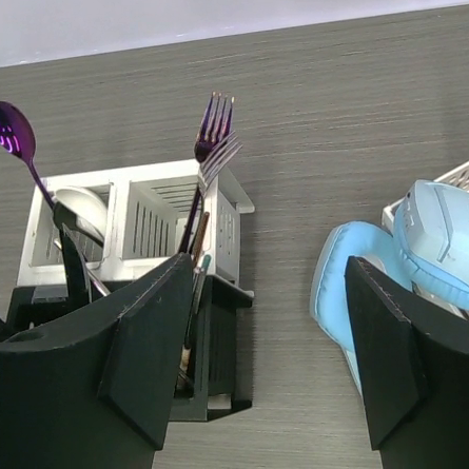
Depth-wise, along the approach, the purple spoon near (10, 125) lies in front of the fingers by 21.0 cm.
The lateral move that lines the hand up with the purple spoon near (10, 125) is 23.2 cm left.
